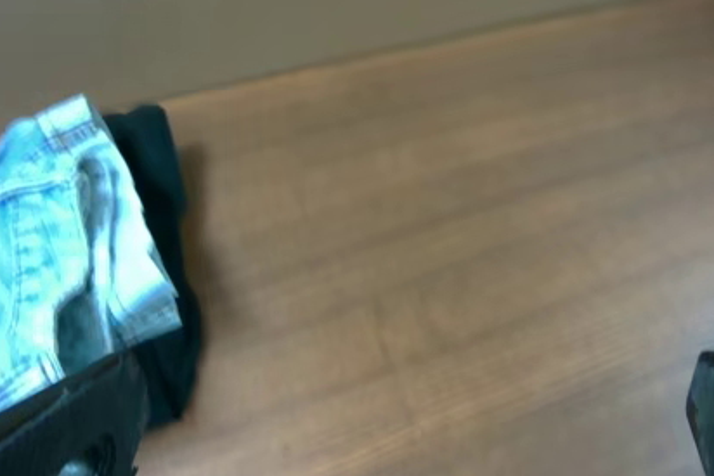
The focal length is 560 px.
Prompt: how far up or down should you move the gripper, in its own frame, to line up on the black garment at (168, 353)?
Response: Down by 17.0 cm.

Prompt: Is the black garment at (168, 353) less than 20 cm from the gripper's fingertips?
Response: No.

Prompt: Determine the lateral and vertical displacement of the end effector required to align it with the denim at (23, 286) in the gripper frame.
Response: Left by 22.3 cm, down by 11.8 cm.

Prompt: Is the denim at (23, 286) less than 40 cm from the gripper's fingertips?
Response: Yes.

